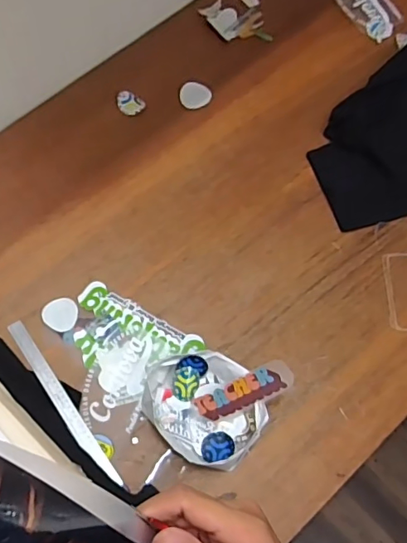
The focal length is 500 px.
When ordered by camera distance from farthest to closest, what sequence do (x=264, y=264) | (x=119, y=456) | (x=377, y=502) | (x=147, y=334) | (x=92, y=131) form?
(x=377, y=502) > (x=92, y=131) > (x=264, y=264) > (x=147, y=334) > (x=119, y=456)

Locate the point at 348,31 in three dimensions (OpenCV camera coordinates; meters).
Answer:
(0.298, -0.476, 1.232)

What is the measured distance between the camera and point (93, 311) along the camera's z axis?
0.860 metres

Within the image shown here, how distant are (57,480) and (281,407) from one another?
64.6cm

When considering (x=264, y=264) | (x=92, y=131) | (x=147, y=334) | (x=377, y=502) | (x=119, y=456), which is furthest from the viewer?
(x=377, y=502)

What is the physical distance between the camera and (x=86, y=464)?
0.708 metres

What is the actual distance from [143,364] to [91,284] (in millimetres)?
174

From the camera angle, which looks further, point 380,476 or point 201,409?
point 380,476

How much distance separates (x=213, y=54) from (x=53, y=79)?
0.334 metres

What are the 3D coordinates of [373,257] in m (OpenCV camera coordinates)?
(0.307, -0.012, 0.971)

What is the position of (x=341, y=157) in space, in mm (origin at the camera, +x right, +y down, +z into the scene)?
(262, -202, 1073)

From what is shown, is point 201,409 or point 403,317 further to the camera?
point 403,317

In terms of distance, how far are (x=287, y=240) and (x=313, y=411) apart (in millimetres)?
317

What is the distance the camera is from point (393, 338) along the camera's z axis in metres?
0.896

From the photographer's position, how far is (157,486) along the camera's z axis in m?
0.740

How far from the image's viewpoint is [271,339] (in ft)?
2.863

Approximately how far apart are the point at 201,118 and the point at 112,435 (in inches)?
25.87

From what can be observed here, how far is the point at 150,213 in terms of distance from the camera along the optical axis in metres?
0.983

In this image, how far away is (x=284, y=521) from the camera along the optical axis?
0.730 meters

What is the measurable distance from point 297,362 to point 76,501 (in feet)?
2.203

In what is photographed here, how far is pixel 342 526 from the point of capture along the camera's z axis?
4.773 ft

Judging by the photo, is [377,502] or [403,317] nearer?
[403,317]

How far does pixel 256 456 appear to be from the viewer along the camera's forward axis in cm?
76.1
